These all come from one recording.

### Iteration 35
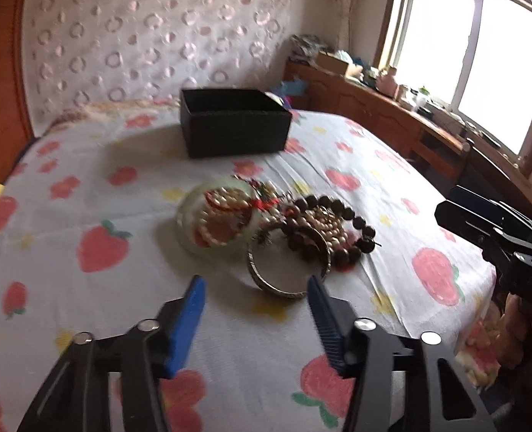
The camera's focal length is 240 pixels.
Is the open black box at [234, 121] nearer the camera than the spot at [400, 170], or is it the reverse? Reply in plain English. Of the open black box at [234, 121] and the spot at [400, 170], the camera is closer to the open black box at [234, 121].
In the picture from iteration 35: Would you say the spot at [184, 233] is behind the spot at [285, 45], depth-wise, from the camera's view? No

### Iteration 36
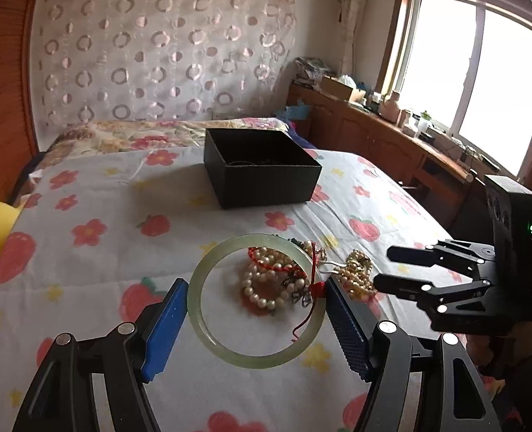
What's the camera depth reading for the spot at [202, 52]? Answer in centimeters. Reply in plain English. The depth of the spot at [202, 52] is 156.9 centimetres.
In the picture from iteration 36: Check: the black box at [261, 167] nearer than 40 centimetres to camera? Yes
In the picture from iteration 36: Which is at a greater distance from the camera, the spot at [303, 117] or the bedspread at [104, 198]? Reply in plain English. Measured from the camera, the farther of the spot at [303, 117] and the bedspread at [104, 198] is the spot at [303, 117].

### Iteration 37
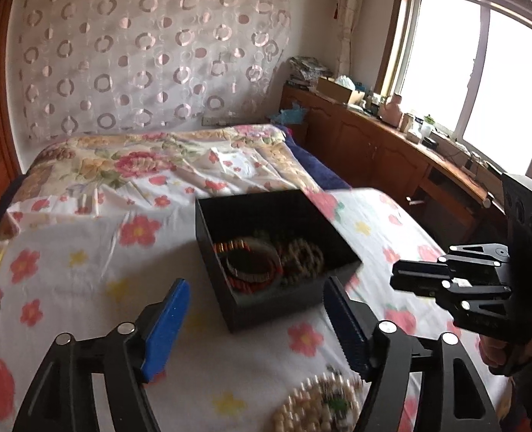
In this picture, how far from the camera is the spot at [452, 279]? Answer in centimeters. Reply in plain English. The z-distance from the camera to the spot at [452, 279] is 14.9 centimetres.
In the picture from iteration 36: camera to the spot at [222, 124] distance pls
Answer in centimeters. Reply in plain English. The spot at [222, 124] is at a depth of 129.9 centimetres.
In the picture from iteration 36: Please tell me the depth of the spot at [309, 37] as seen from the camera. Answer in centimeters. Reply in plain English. From where the picture was taken, the spot at [309, 37] is about 180.6 centimetres away.
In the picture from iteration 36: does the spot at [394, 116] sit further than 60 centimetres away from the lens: Yes
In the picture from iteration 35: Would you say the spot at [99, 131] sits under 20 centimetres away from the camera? No
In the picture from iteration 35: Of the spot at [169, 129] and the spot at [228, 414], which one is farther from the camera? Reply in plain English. Of the two, the spot at [228, 414] and the spot at [169, 129], the farther is the spot at [169, 129].
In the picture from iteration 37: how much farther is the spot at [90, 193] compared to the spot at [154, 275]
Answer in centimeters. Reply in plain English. The spot at [90, 193] sits deeper in the scene than the spot at [154, 275], by 43.1 centimetres.
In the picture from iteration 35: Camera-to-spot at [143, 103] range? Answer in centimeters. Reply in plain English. The spot at [143, 103] sits 111.2 centimetres from the camera.
